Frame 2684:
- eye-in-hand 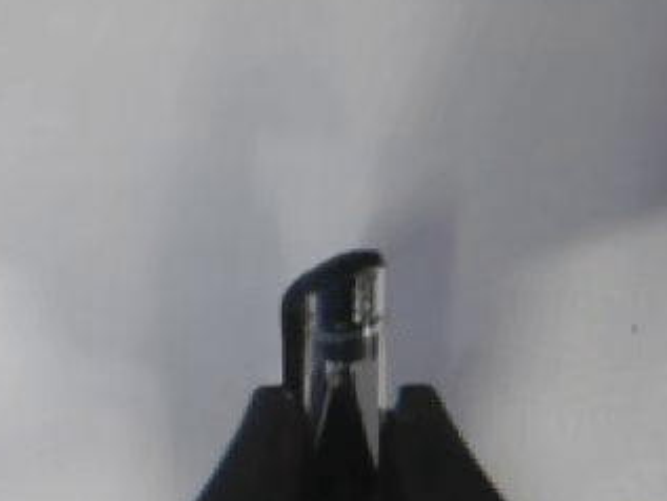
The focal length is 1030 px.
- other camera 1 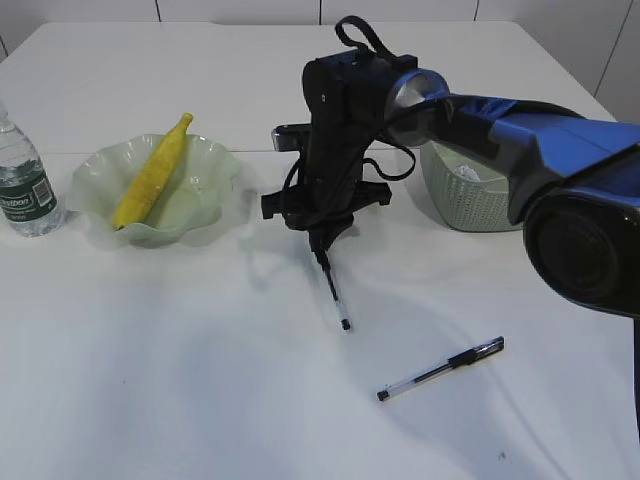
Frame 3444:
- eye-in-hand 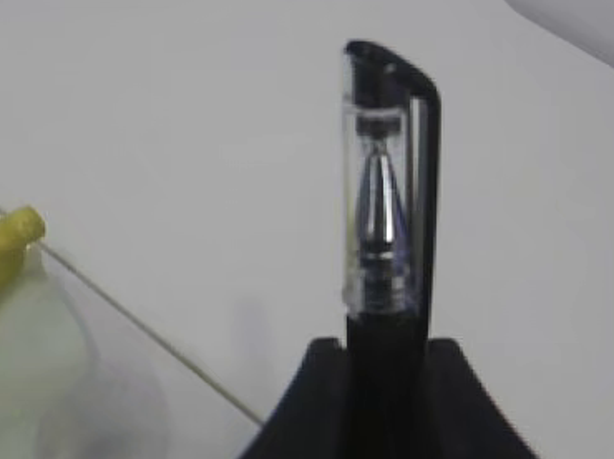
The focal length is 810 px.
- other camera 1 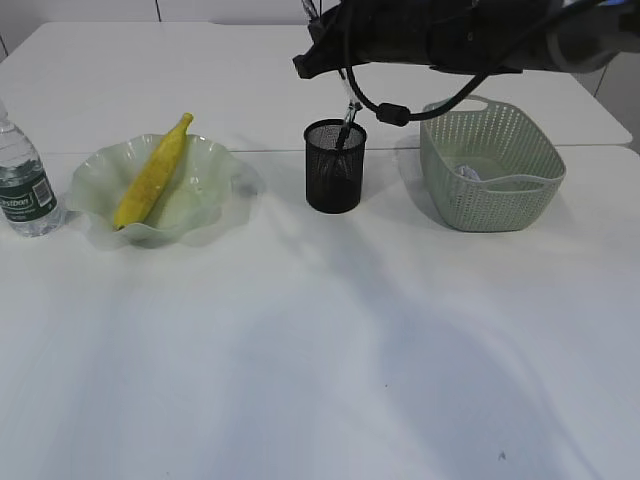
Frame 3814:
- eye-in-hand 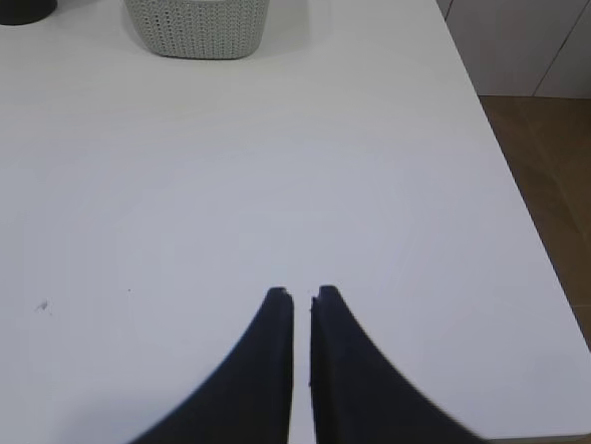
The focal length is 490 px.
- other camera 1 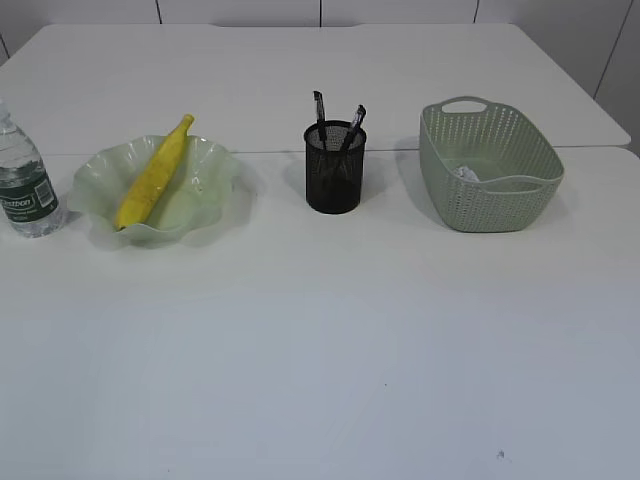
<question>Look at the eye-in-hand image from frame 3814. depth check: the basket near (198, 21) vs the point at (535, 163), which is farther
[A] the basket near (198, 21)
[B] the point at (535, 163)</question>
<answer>B</answer>
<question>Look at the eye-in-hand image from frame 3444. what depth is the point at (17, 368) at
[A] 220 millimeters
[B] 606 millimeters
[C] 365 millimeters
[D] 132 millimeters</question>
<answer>C</answer>
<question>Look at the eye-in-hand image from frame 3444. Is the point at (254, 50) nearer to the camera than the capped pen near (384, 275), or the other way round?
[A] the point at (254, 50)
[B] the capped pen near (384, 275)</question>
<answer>B</answer>
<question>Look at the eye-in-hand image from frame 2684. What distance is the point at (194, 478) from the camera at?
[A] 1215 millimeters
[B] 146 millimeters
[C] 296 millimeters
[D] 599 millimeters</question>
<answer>B</answer>
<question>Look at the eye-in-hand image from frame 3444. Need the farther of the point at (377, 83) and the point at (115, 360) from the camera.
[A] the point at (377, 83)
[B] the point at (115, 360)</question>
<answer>B</answer>
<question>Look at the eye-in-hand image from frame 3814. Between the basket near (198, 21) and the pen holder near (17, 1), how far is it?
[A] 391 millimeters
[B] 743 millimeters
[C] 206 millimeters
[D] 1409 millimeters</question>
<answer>C</answer>
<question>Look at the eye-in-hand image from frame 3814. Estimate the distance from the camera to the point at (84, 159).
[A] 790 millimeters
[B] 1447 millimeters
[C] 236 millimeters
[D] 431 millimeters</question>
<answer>D</answer>
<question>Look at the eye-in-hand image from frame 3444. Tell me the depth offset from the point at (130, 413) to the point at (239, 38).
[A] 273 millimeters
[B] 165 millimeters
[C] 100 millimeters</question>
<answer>A</answer>
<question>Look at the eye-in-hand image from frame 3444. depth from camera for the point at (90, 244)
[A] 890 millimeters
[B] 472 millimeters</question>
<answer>B</answer>
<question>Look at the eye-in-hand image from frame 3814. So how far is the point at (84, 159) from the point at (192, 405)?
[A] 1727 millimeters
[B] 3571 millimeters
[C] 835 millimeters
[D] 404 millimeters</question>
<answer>D</answer>
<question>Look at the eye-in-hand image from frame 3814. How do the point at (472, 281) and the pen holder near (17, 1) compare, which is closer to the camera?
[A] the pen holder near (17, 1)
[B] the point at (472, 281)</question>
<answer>B</answer>
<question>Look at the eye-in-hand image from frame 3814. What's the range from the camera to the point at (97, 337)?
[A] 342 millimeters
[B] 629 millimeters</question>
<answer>A</answer>
